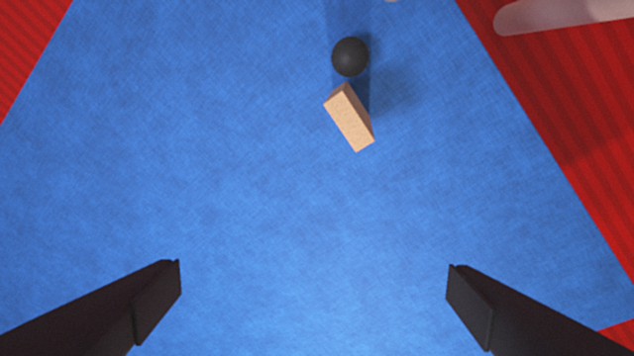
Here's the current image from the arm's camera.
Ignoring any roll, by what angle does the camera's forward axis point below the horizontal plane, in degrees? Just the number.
66
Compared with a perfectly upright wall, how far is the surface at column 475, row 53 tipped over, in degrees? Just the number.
90
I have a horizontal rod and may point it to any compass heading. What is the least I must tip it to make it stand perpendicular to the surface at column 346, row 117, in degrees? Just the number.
90
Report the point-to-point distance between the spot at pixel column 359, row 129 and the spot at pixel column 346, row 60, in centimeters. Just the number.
12.7
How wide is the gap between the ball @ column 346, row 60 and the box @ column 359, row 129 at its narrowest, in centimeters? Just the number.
0.7
